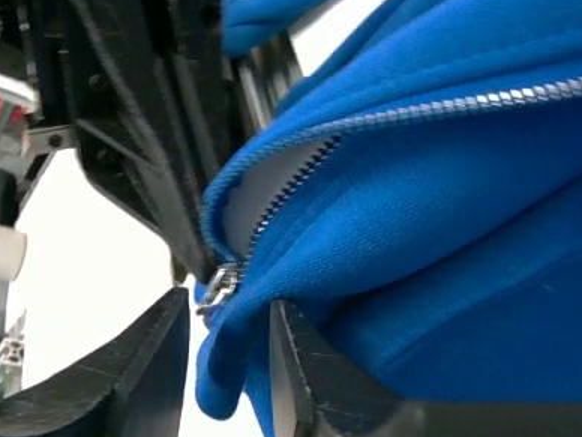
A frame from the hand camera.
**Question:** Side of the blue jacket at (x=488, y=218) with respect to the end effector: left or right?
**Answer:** right

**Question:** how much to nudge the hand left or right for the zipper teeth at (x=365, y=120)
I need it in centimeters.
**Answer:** 3.1 centimeters right

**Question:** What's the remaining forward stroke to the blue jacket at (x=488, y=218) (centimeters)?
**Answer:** 1.0 centimeters

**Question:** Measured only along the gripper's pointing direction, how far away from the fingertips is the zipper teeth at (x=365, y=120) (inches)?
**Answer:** 0.8 inches

